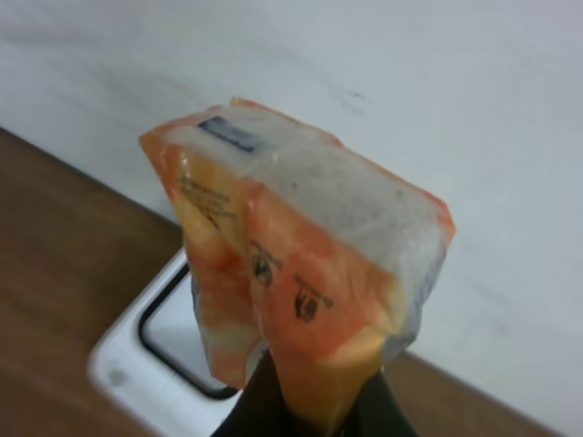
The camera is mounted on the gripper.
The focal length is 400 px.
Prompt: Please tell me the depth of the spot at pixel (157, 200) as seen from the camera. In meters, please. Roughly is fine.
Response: 0.33 meters

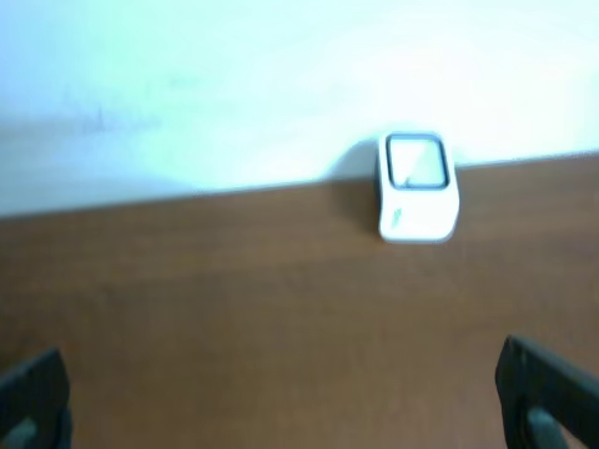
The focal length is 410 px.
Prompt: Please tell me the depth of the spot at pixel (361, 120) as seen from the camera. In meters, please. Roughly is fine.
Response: 0.55 meters

